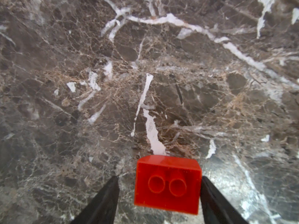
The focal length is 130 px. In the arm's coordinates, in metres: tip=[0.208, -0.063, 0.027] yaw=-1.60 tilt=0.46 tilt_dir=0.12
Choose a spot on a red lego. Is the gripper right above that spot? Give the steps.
Red lego: at (167, 184)
Spot straight below the gripper: (157, 184)
Offset right in the picture ≈ 0.008 m
Offset up in the picture ≈ 0.000 m
Picture right, in the arm's axes = (cos(yaw), sin(yaw)) = (cos(-1.60), sin(-1.60)) = (-0.029, -1.000)
Picture up, in the arm's axes = (-sin(yaw), cos(yaw)) = (1.000, -0.029)
Move = offset right × picture right + offset up × picture up = 0.008 × (-0.029, -1.000) + 0.000 × (1.000, -0.029) = (0.000, -0.008) m
New position = tip + move = (0.208, -0.063) + (0.000, -0.008) = (0.208, -0.071) m
Length of the move = √(0.000² + (-0.008)²) = 0.008 m
Lined up (within 0.02 m)? 0.008 < 0.02, so yes
